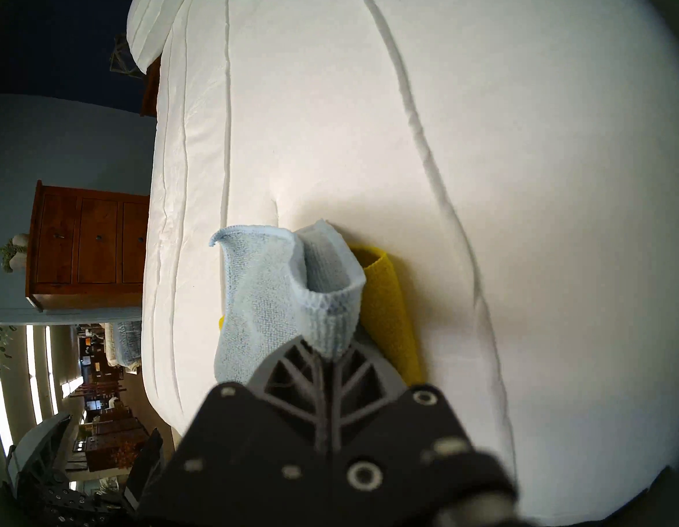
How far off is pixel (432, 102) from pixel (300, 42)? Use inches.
8in
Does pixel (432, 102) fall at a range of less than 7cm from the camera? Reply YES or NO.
NO
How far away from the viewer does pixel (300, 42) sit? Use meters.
0.25m
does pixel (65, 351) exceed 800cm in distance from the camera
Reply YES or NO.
NO
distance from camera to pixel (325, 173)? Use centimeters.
20cm
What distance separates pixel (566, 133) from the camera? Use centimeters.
10cm
